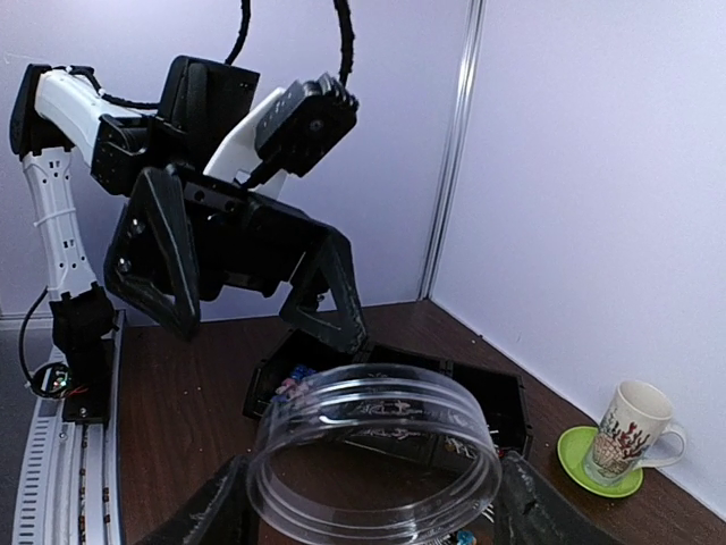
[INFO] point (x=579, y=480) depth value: 0.418 metres
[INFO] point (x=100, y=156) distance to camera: 0.266 metres
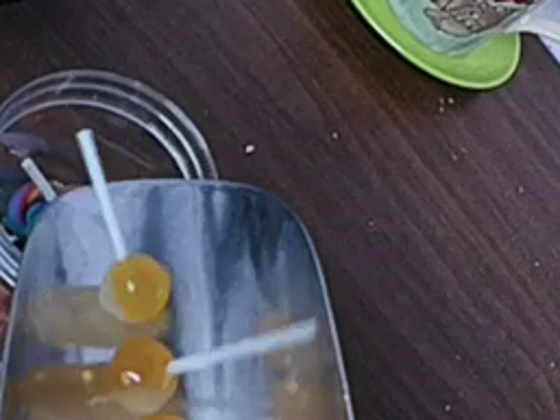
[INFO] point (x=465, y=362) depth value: 0.371 metres
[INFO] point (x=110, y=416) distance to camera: 0.125 metres
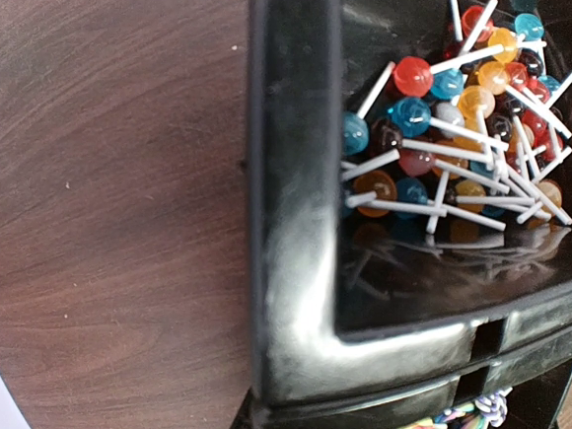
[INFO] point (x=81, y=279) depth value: 0.181 metres
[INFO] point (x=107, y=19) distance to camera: 0.168 metres
